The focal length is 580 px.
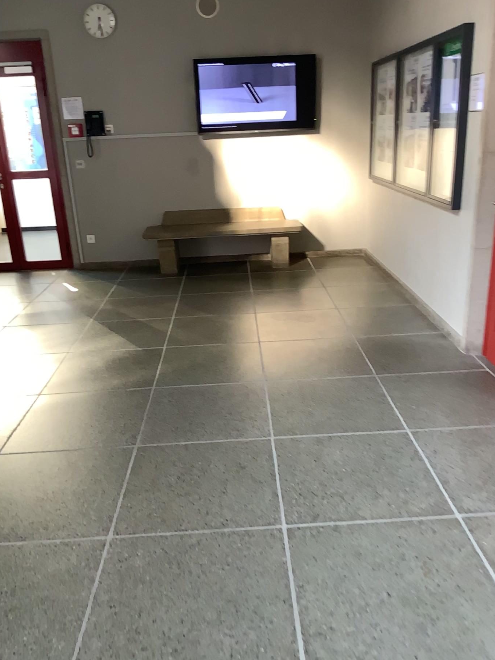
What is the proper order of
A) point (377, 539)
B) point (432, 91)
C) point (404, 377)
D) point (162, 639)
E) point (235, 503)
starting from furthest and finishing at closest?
point (432, 91) > point (404, 377) > point (235, 503) > point (377, 539) > point (162, 639)

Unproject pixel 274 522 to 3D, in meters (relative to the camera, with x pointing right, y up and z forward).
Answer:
(0.11, -0.77, 2.32)

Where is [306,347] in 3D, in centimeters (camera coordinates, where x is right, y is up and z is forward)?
(41, -12, 406)

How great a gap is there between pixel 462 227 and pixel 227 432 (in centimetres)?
207

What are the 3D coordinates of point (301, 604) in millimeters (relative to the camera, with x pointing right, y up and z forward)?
(177, -904, 1919)

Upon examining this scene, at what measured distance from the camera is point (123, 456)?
2824mm

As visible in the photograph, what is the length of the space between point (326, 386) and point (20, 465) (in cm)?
173

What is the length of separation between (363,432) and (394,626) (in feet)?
3.96

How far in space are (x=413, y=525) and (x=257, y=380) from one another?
59.9 inches

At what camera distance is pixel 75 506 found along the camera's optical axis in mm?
2472

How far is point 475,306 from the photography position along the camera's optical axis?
3.63 m

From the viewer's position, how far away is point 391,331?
4.27 metres

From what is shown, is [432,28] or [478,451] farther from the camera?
[432,28]

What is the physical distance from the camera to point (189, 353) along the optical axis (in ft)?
13.3

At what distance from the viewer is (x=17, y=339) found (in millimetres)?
4479

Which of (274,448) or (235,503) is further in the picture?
(274,448)

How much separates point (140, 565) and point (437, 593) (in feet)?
3.41

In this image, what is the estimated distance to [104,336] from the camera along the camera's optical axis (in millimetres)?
4442

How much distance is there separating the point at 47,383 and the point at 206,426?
124 cm

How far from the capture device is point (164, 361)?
3.95 meters

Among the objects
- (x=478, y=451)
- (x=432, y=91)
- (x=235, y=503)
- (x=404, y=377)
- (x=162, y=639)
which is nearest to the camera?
(x=162, y=639)

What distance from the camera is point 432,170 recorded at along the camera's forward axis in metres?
4.18
